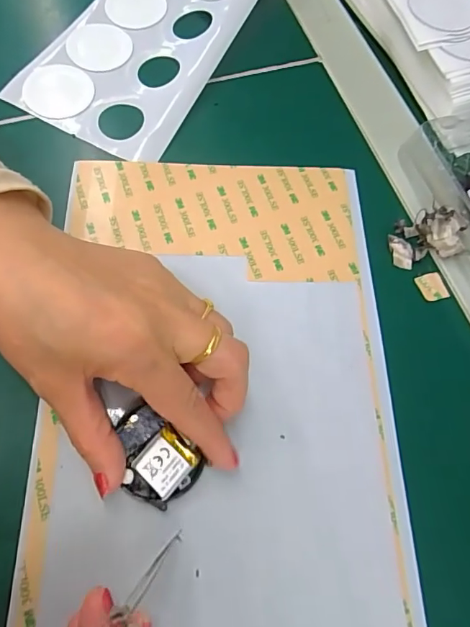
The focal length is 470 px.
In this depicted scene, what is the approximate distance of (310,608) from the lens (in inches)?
8.45

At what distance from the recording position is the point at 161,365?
0.621 ft

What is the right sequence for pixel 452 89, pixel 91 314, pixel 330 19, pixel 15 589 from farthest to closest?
pixel 330 19 > pixel 452 89 > pixel 15 589 > pixel 91 314

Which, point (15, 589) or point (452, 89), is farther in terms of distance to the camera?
point (452, 89)

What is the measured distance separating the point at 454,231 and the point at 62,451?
0.231 meters

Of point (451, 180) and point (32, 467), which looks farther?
point (451, 180)

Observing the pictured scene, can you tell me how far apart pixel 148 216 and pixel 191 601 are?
0.599ft

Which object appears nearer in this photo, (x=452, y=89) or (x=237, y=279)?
(x=237, y=279)

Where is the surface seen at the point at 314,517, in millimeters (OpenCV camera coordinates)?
(35, 89, 226)

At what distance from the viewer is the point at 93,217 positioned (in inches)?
10.13

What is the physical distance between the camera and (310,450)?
0.768 ft

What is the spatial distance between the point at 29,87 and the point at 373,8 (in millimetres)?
243

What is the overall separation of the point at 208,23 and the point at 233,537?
1.013 feet

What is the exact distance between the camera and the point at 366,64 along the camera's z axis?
314mm

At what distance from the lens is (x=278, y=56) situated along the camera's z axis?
31.1 centimetres

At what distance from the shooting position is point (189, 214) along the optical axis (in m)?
0.266

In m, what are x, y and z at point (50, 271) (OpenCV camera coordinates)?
(-0.074, -0.018, 0.184)

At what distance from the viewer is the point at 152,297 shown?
19.4 cm

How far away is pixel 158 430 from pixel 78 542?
57 millimetres

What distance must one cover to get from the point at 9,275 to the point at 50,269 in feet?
0.050

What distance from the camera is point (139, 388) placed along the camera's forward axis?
0.189 metres

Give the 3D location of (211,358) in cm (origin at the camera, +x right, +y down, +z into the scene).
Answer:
(-1.0, 1.7, 20.1)

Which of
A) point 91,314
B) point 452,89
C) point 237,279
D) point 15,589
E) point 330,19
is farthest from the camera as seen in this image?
point 330,19
